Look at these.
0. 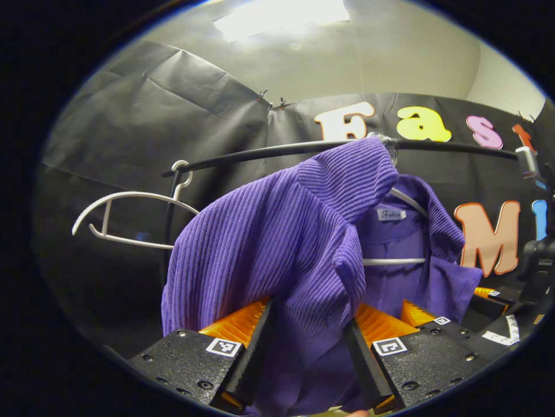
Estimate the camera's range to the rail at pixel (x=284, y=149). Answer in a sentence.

Its depth is about 25 cm.

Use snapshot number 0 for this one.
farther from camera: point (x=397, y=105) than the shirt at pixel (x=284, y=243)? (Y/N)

Y.

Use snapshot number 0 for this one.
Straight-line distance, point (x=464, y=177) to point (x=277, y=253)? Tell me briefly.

66 cm or so.

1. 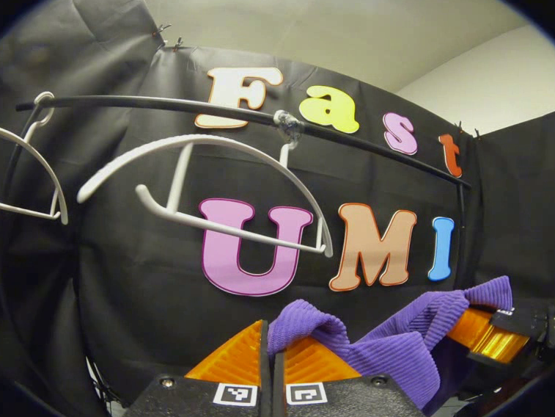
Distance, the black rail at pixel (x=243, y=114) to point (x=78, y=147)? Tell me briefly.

roughly 45 cm

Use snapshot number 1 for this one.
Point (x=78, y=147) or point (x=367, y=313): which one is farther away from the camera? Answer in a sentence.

It's point (x=367, y=313).

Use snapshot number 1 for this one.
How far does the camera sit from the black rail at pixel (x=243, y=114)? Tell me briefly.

Close to 27 cm.

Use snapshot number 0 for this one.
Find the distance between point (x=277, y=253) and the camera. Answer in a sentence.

It's 11 cm away.

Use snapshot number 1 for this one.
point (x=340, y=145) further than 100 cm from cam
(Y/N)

N.

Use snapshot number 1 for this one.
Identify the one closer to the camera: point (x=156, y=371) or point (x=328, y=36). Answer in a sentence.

Point (x=156, y=371) is nearer.

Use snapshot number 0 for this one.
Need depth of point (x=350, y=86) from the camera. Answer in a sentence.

I'd say 128 cm.

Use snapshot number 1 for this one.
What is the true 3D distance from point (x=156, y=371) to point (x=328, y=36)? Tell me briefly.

Just about 225 cm.

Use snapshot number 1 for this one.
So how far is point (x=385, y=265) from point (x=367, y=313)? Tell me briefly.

approx 18 cm

